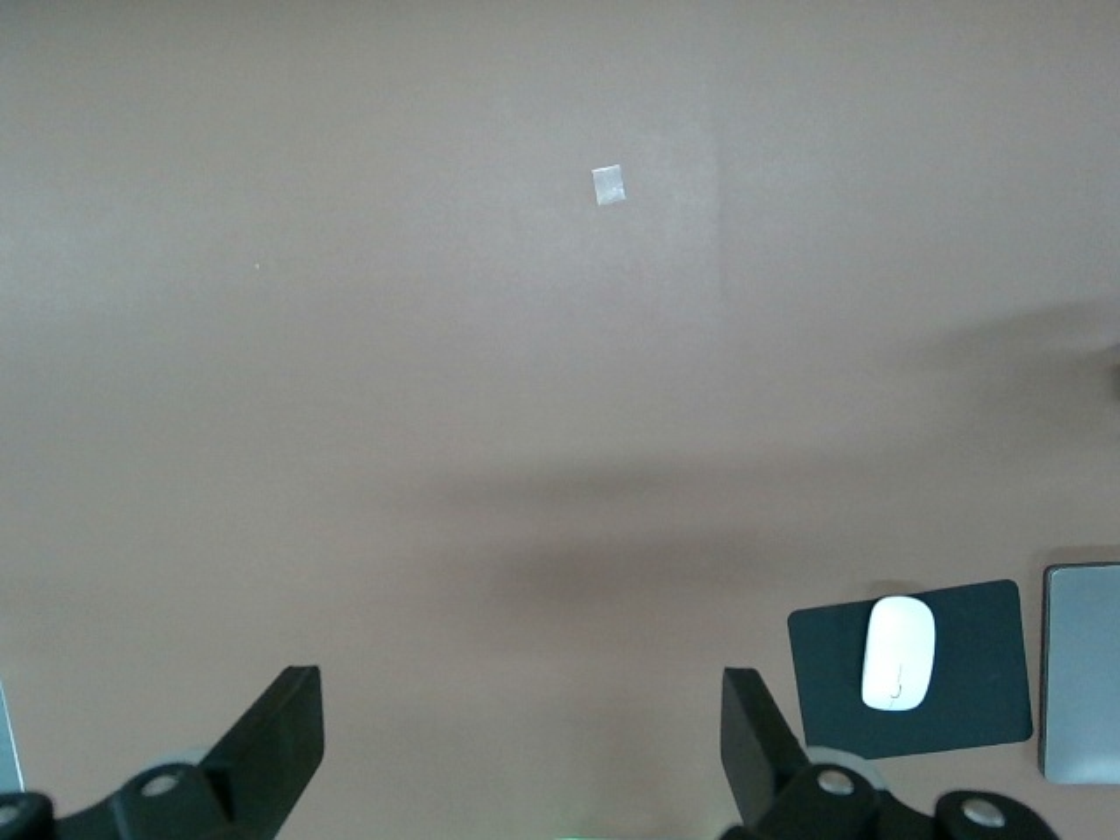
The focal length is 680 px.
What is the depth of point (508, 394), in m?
0.62
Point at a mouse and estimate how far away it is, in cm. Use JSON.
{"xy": [900, 629], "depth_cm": 61.3}
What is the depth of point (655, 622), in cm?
64.5
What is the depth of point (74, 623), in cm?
70.2
